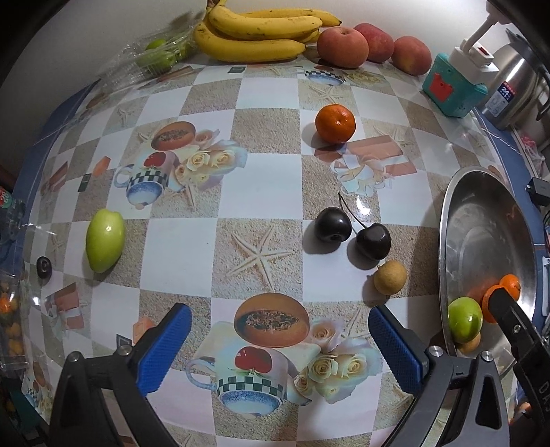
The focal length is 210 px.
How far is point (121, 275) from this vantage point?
15.0 cm

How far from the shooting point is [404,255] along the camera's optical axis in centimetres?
15.3

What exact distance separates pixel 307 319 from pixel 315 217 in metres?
0.077

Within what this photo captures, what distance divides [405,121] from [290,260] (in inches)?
8.52

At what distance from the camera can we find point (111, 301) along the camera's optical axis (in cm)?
14.2

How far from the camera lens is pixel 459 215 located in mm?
163

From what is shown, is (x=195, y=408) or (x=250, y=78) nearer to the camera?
(x=195, y=408)

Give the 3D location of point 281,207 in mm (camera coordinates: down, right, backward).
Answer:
(-13, 5, -167)

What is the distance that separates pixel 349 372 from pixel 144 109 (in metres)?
0.364

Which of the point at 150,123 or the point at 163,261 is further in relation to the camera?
the point at 150,123

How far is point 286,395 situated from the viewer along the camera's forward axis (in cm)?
11.9

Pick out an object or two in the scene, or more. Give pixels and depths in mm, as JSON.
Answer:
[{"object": "brown fruit", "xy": [390, 277], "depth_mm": 127}, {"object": "green fruit", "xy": [103, 241], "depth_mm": 129}, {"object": "counter", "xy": [268, 171], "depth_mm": 178}]

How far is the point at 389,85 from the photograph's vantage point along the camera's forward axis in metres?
0.228

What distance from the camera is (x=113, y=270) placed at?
5.97 inches

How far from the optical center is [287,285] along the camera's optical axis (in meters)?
0.148

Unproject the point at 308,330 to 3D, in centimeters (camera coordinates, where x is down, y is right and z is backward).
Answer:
(7.6, 2.4, -13.7)

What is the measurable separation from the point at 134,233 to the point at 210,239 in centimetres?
7.7

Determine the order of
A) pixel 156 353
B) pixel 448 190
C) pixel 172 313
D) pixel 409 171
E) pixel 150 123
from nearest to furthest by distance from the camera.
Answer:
pixel 156 353 → pixel 172 313 → pixel 448 190 → pixel 409 171 → pixel 150 123
